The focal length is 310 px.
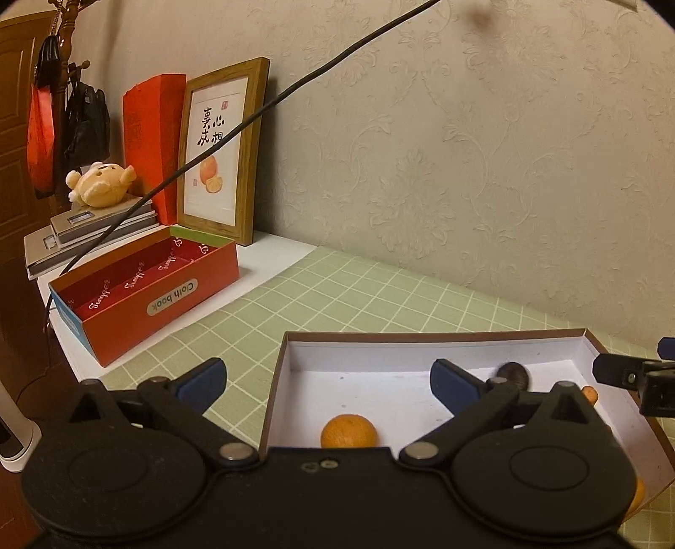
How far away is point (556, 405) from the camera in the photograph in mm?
72

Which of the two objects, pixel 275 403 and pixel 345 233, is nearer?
pixel 275 403

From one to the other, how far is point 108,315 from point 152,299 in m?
0.058

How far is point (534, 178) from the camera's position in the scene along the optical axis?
331 millimetres

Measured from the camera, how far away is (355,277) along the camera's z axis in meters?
0.434

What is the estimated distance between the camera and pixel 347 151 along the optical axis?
1.536ft

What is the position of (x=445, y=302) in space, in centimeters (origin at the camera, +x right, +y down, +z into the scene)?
(14.8, 2.0, 38.4)

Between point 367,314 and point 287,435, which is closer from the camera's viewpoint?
point 287,435

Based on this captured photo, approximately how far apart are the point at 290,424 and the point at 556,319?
37.4cm

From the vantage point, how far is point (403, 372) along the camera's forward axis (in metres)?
0.279

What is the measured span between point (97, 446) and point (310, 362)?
0.233m

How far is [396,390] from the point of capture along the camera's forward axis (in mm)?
262

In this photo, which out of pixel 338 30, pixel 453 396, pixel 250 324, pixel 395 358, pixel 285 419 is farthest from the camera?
pixel 338 30

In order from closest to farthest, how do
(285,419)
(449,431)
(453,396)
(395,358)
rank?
(449,431), (453,396), (285,419), (395,358)

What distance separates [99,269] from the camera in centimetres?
38.2

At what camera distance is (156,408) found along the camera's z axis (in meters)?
0.073

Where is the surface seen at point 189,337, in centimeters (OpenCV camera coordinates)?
(-15.5, 5.5, 31.7)

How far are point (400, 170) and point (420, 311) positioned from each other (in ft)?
0.695

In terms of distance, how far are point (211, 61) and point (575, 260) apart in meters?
0.792

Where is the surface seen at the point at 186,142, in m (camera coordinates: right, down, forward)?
(-0.321, -0.322, 0.592)

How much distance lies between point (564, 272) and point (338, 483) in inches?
17.55

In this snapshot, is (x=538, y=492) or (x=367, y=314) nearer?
(x=538, y=492)

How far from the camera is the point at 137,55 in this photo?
66.9 cm
